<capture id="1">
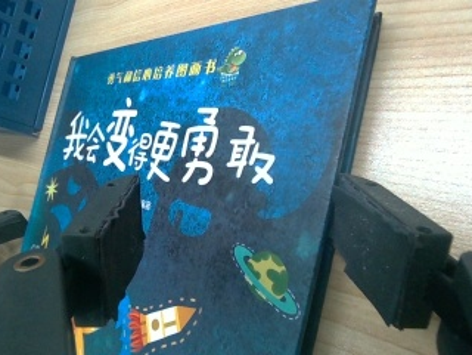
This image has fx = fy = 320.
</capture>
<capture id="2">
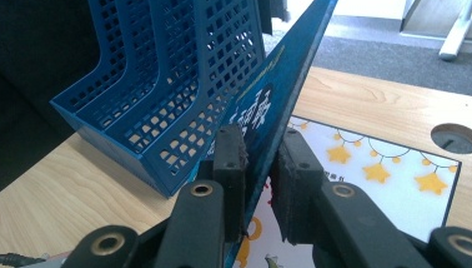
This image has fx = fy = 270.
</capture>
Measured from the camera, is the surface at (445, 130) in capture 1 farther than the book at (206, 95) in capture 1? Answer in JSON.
{"answer": false}
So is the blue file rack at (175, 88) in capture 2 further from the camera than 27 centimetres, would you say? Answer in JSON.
{"answer": true}
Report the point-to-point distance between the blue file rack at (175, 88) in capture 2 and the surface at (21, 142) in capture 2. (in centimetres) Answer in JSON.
{"answer_cm": 101.7}
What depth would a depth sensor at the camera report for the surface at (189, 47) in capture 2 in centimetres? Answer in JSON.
{"answer_cm": 41.7}
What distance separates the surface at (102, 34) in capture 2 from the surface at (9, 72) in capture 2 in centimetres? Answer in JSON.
{"answer_cm": 78.8}
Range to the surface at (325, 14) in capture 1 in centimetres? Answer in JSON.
{"answer_cm": 10.5}
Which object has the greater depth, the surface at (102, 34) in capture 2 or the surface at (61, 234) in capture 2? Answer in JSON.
{"answer": "surface at (102, 34) in capture 2"}
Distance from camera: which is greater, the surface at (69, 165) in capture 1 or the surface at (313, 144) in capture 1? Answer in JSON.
{"answer": "surface at (69, 165) in capture 1"}
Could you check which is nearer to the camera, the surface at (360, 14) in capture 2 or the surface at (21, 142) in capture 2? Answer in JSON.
{"answer": "surface at (21, 142) in capture 2"}
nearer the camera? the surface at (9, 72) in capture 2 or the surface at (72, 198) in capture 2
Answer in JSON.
{"answer": "surface at (72, 198) in capture 2"}
